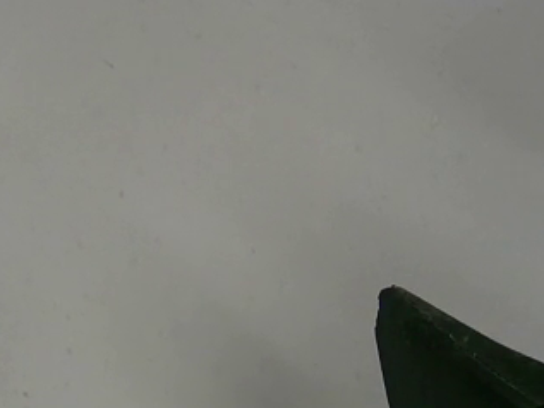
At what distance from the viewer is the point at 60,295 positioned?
0.409 m

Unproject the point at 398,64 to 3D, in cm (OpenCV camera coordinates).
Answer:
(5.8, -6.4, 32.0)

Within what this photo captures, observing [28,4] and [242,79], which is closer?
[242,79]

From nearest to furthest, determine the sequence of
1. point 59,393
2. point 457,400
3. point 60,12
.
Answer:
point 457,400 → point 59,393 → point 60,12

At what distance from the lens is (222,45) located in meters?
0.368

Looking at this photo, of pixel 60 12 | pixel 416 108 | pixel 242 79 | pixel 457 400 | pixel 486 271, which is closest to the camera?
pixel 457 400

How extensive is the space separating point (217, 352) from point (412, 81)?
0.165 metres

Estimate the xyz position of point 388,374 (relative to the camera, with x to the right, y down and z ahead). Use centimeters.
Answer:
(2.4, 3.5, 14.3)

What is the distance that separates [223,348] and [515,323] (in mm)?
142

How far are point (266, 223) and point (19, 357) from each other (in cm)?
19.9

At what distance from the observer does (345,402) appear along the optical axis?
0.315 metres

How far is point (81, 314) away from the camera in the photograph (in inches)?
15.73

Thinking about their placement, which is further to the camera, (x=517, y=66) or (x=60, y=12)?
(x=60, y=12)

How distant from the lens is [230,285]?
0.351m

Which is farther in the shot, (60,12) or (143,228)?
(60,12)

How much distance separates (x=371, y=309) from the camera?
1.031 ft

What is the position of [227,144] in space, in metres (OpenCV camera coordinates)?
(-0.024, -0.031, 0.361)

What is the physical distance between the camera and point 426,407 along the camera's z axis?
4.67 inches

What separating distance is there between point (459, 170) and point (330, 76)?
78 mm

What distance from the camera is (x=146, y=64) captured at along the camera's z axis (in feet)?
1.290

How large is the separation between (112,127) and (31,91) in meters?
0.081

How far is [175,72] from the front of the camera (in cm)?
38.3

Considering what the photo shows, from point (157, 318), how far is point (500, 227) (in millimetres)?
185
